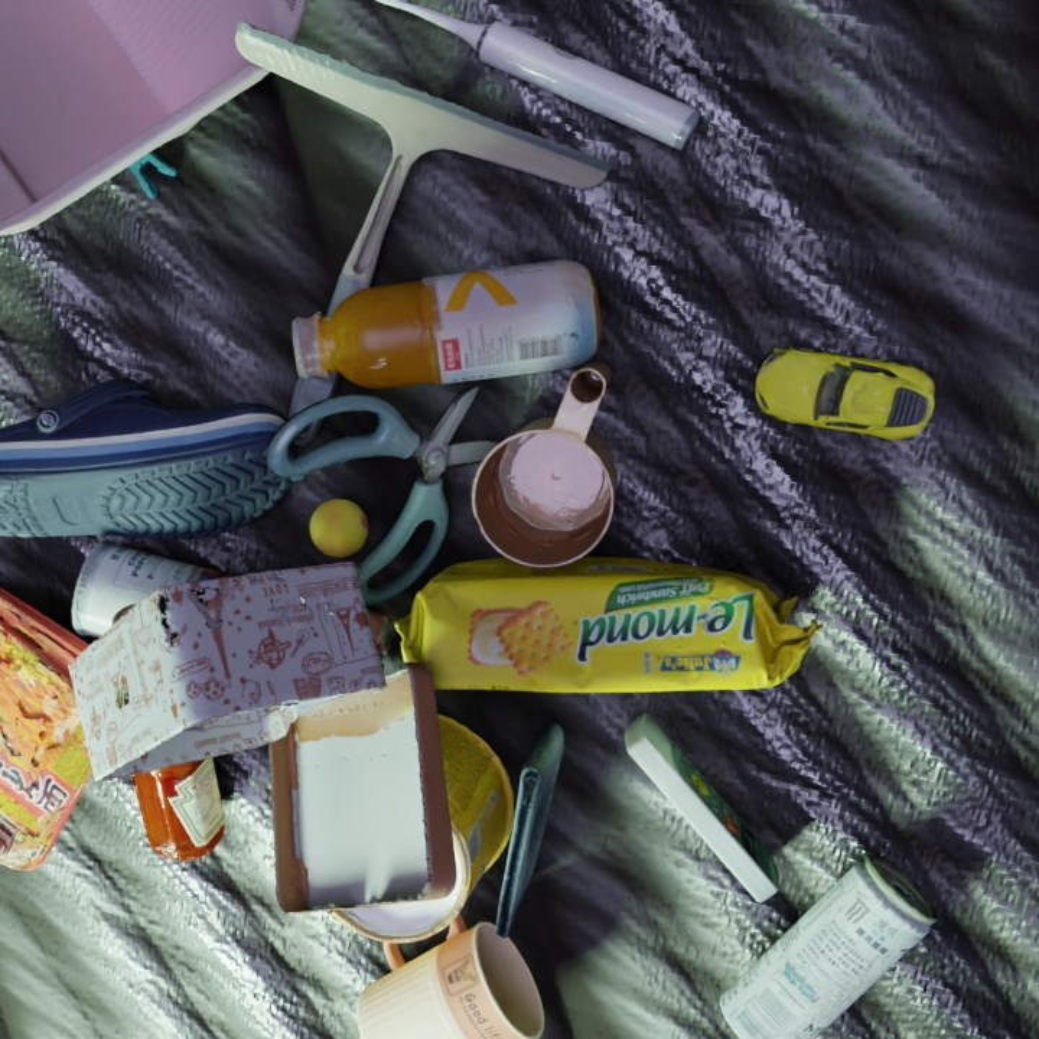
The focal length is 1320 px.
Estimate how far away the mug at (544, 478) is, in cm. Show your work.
Opposite edges: (572, 373), (572, 562)
Real size ≈ 11.8 cm
Size in pixels = 562 − 373 = 189 px
Distance = focal length × real size / size in pixels = 1320 × 11.8 / 189 = 82.4 cm
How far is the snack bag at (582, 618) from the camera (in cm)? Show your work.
Opposite edges: (396, 625), (819, 625)
Real size ≈ 26.0 cm
Size in pixels = 819 − 396 = 423 px
Distance = focal length × real size / size in pixels = 1320 × 26.0 / 423 = 81.1 cm
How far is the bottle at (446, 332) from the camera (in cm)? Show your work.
Opposite edges: (293, 349), (599, 310)
Real size ≈ 19.4 cm
Size in pixels = √((599 − 293)² + (349 − 310)²) = 308 px
Distance = focal length × real size / size in pixels = 1320 × 19.4 / 308 = 83.1 cm
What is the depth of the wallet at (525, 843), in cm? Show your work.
Opposite edges: (550, 725), (500, 936)
Real size ≈ 14.5 cm
Size in pixels = √((550 − 500)² + (936 − 725)²) = 217 px
Distance = focal length × real size / size in pixels = 1320 × 14.5 / 217 = 88.2 cm
